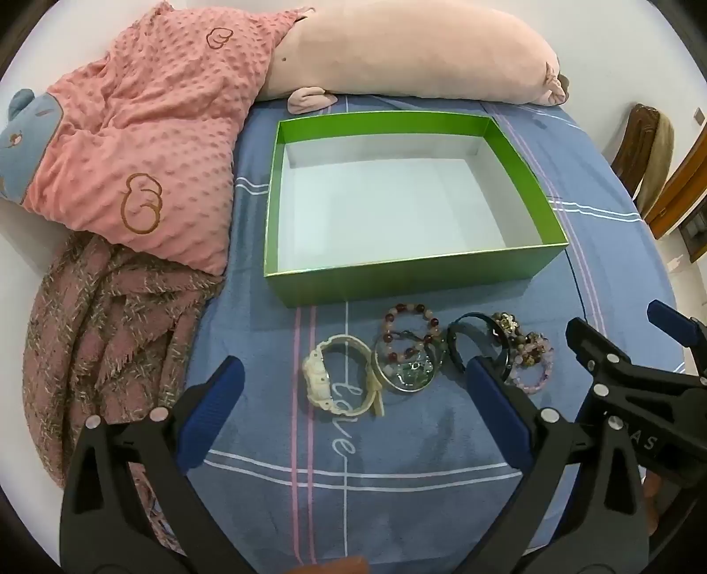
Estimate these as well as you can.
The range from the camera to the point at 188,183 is 0.224 m.
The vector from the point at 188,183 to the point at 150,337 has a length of 0.154 m.
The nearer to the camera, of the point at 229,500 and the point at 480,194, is the point at 229,500.
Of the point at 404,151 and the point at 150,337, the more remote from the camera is the point at 404,151.
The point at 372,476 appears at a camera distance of 0.190 m.
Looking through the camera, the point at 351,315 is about 0.253 m away.
